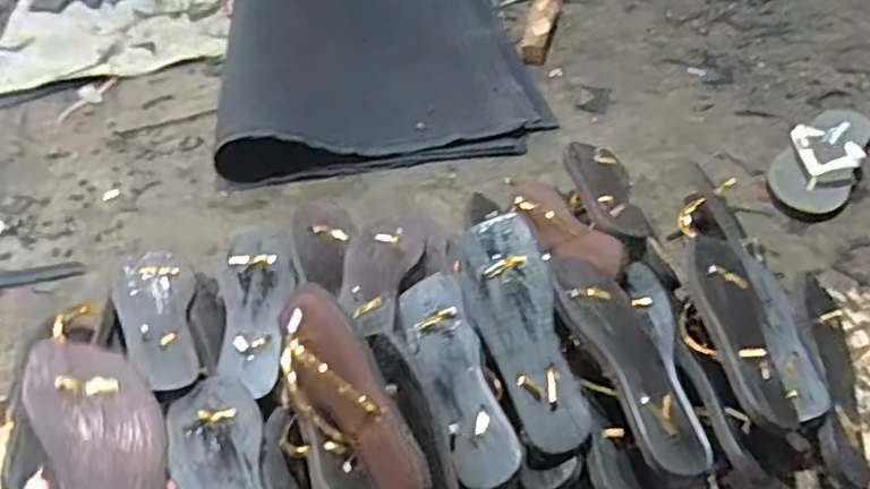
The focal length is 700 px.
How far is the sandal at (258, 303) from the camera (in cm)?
81.0
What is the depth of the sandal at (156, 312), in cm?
79.2
